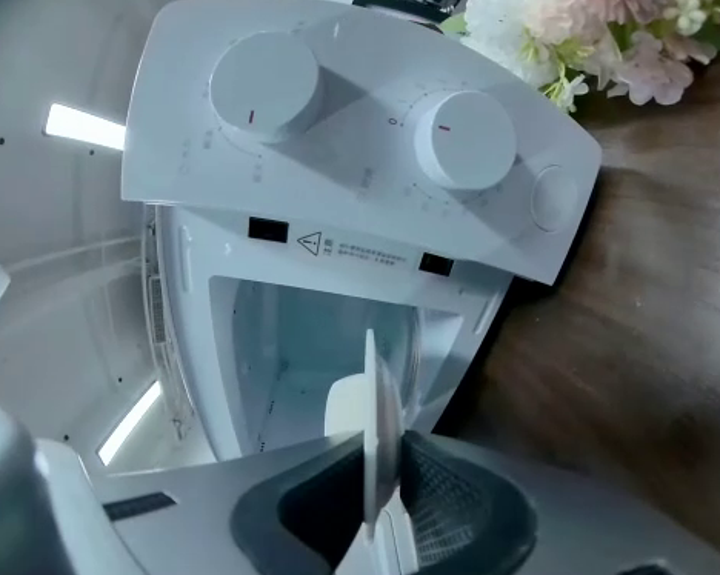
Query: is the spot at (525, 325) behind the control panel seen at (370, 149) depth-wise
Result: yes
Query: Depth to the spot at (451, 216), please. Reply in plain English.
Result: Depth: 101 mm.
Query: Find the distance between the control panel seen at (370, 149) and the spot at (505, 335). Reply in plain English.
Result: That's roughly 172 mm.
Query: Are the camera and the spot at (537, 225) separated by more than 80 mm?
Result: yes
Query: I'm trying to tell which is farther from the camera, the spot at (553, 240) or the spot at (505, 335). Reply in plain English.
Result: The spot at (505, 335) is farther.
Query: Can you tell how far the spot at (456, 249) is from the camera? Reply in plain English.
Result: The depth is 109 mm.
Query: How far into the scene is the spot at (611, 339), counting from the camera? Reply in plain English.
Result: The depth is 83 mm.
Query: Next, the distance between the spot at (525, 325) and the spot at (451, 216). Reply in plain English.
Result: I get 116 mm.
